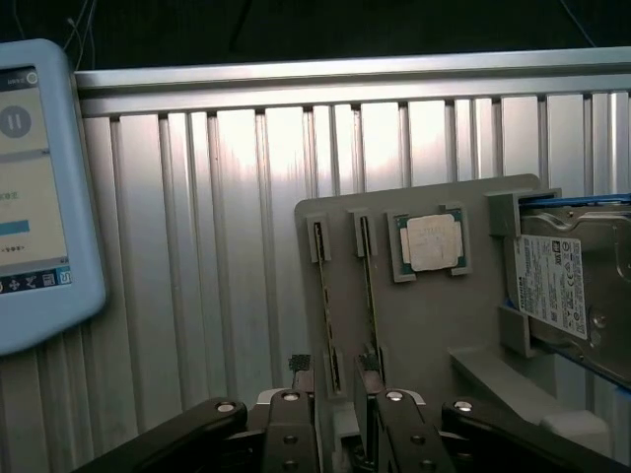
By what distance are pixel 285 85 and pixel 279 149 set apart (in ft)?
0.17

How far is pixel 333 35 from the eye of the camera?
3.587 feet

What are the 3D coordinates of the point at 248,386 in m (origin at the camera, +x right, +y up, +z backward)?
(-0.056, -0.124, -0.331)

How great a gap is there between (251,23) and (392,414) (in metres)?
1.21

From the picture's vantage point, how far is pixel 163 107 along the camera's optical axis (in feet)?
1.04

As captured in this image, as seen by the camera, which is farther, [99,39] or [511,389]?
[99,39]

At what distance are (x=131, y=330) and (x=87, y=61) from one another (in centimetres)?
109.3

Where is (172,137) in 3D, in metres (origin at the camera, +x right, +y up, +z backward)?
(-0.118, 0.086, -0.320)

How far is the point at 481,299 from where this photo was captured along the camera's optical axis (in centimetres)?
32.6

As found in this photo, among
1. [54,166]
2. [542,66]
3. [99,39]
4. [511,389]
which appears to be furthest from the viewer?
[99,39]

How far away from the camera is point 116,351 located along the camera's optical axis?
12.84 inches

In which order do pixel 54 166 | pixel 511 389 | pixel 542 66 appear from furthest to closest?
1. pixel 542 66
2. pixel 54 166
3. pixel 511 389

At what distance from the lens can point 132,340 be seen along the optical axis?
32.6cm

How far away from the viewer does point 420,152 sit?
1.072ft

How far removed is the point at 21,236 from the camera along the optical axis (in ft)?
0.95

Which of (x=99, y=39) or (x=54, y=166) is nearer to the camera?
(x=54, y=166)

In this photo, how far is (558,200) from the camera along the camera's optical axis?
0.851ft

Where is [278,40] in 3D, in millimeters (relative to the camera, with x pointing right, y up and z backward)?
(-101, 566, -1089)

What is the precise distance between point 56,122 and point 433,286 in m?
0.32

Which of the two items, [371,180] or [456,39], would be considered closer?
[371,180]

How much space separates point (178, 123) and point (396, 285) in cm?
22.5

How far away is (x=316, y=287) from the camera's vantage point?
323mm

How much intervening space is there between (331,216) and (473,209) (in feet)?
0.39
